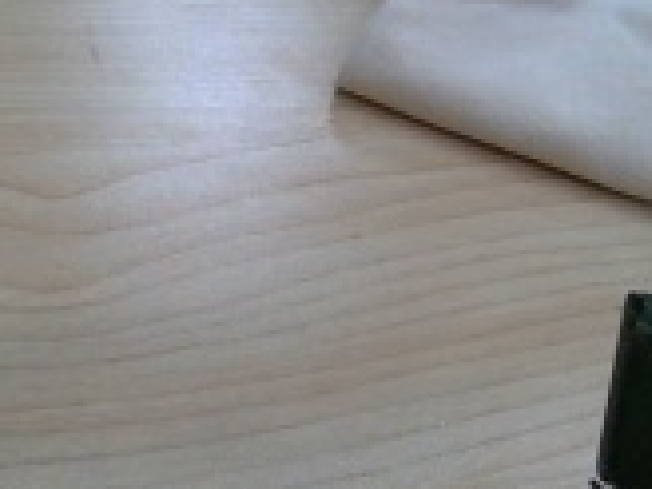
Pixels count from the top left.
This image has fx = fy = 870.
Q: Depth estimate for the spot at (196, 244), please. (in mm)
A: 164 mm
Q: Depth estimate for the spot at (13, 487), please. (in mm)
A: 119 mm
Q: Depth estimate for the spot at (61, 180), please. (in mm)
A: 168 mm
Q: Depth estimate for the spot at (626, 479), please. (in mm)
A: 96 mm
Q: Depth estimate for the spot at (220, 264), please. (in mm)
A: 161 mm
Q: Depth estimate for the spot at (89, 73), please. (in mm)
A: 196 mm
Q: How far apart are the spot at (626, 479) and the spot at (61, 180) in real space, point to point? (in mm)
A: 118 mm
Q: Depth of the spot at (371, 29) from the viewer? (in mm)
A: 203 mm
